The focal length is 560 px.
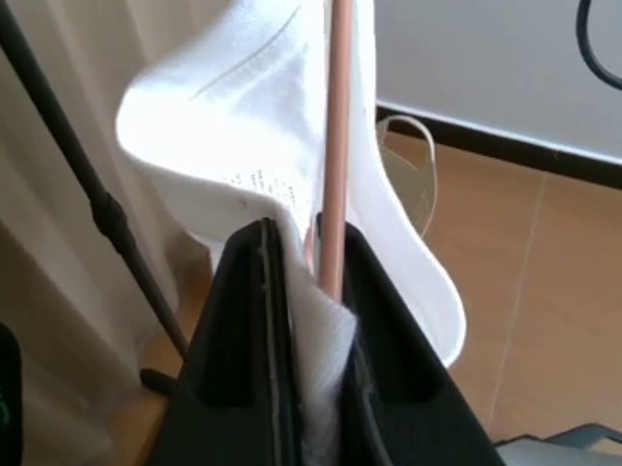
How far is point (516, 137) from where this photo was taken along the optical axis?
64.18 inches

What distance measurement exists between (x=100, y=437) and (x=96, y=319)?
13.46 inches

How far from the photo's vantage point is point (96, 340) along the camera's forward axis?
1.01 metres

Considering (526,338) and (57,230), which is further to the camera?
(526,338)

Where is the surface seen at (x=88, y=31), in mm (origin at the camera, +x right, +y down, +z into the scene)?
(-302, -273, 737)

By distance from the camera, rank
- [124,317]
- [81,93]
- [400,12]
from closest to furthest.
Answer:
[81,93]
[124,317]
[400,12]

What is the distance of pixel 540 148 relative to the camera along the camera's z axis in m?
1.62

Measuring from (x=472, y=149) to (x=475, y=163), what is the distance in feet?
0.14

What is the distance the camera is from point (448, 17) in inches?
55.63

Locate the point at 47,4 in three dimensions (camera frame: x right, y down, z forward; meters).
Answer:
(-0.325, -0.282, 0.665)

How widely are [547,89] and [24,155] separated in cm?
125.7

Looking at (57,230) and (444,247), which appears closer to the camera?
(57,230)

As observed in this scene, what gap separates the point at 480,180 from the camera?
1.68 m

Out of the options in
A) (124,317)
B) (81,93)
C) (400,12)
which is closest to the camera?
(81,93)

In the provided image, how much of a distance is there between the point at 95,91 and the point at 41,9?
5.91 inches

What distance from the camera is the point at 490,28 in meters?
1.40

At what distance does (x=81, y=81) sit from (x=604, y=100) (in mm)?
1231

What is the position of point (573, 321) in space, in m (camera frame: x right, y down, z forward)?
(0.638, 0.219, 1.429)

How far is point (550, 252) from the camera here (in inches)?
60.59

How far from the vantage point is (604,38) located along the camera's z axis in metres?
1.32

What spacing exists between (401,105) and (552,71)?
416 mm

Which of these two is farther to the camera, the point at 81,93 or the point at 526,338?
the point at 526,338

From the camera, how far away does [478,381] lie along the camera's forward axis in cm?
134.4
